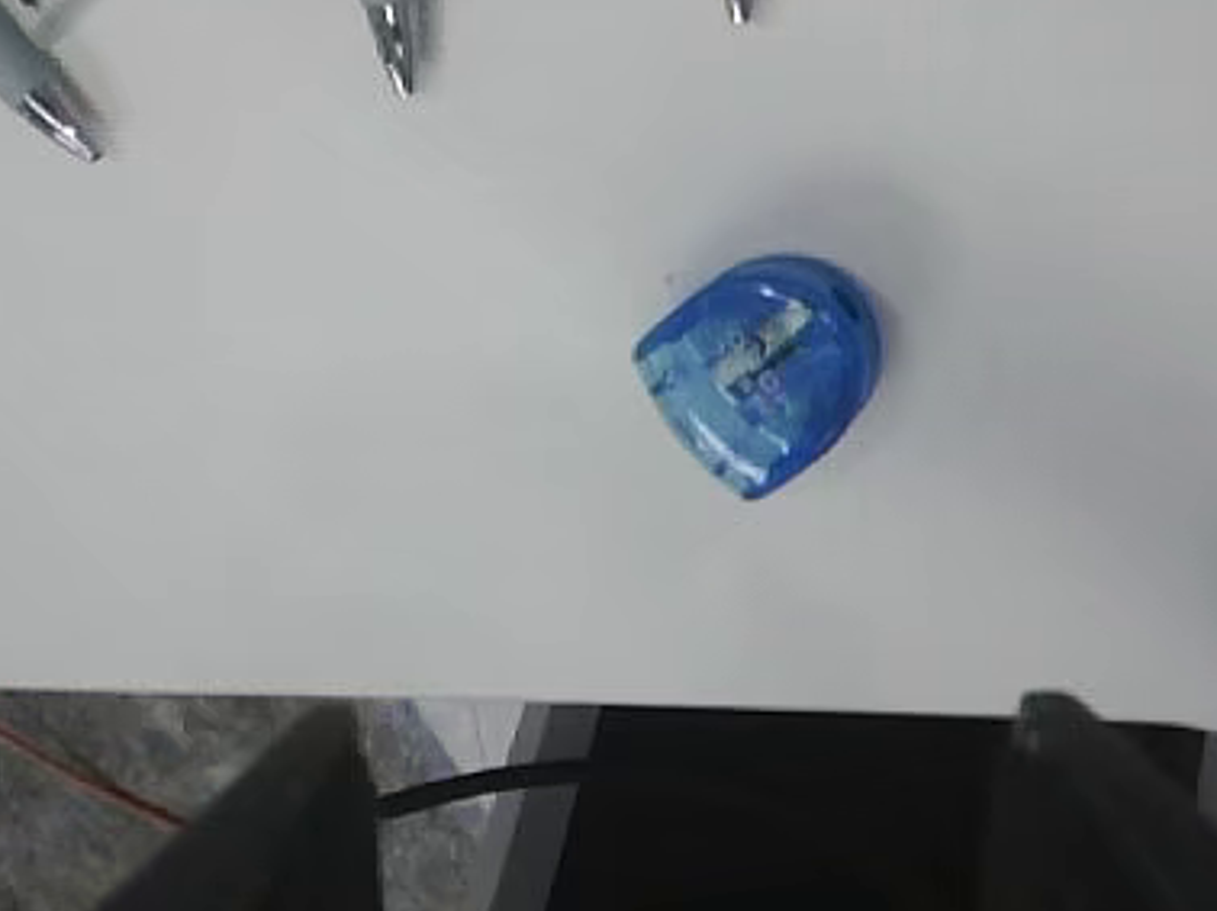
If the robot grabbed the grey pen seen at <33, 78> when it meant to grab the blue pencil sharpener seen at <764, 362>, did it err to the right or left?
Left.
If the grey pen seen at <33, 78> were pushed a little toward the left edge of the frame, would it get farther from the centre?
Yes.
